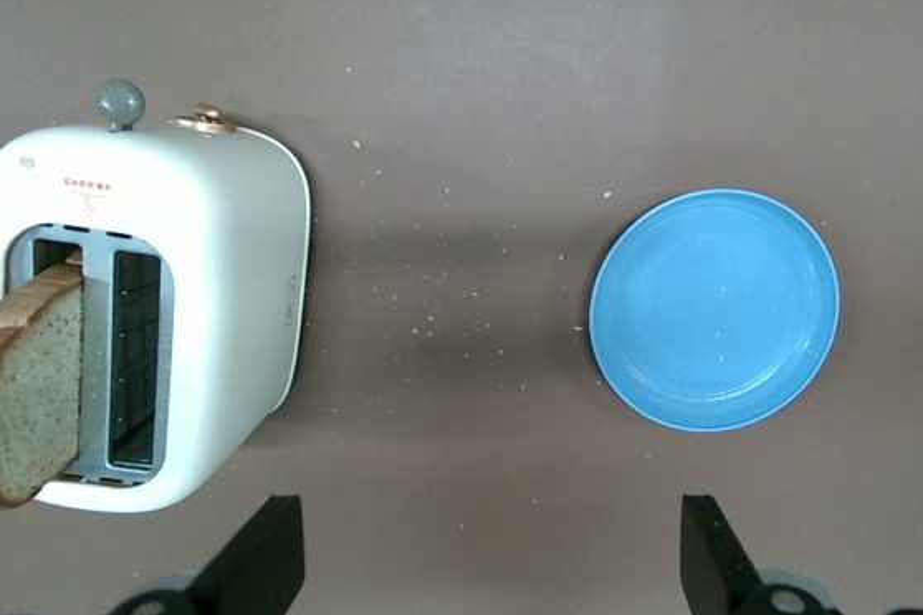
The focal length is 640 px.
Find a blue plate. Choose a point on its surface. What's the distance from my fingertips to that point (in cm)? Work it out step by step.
Where the fingertips would meet: at (494, 508), depth ≈ 16.4 cm
Blue plate: at (715, 296), depth ≈ 52.2 cm
Forward = object depth − fingertip depth = 52.2 − 16.4 = 35.8 cm
Right of the fingertips ≈ 15.7 cm
Down from the fingertips ≈ -3.8 cm
Straight-line distance = √(forward² + right² + down²) = √(35.8² + 15.7² + (-3.8)²) = 39.3 cm
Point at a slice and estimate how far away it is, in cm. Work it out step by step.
Position in the image: (42, 313)
Edges: (41, 273), (41, 486)
Size in pixels = 486 − 273 = 213 px
Real size ≈ 11.2 cm
Depth = focal length × real size ÷ size in pixels = 640 × 11.2 ÷ 213 = 33.7 cm
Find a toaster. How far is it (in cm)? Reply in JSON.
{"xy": [186, 210], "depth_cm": 33.7}
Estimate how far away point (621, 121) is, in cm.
49.5
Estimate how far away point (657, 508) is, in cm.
56.8
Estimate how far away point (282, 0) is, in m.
0.47
